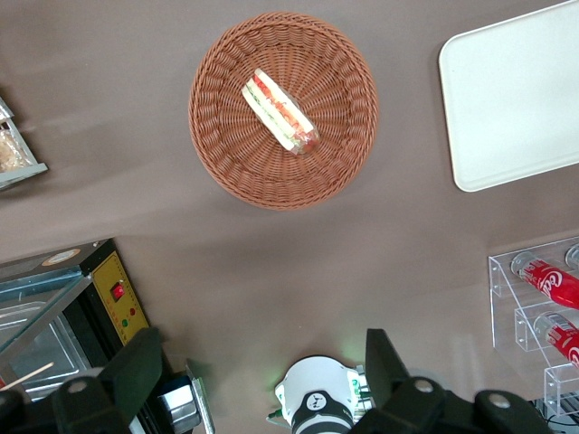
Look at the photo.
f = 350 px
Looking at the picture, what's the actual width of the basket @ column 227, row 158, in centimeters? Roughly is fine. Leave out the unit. 29
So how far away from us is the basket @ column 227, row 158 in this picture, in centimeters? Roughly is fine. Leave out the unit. 60
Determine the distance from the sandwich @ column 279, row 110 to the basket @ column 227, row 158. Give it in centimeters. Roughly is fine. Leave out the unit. 14
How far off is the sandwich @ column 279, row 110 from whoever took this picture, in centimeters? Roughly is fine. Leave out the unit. 50
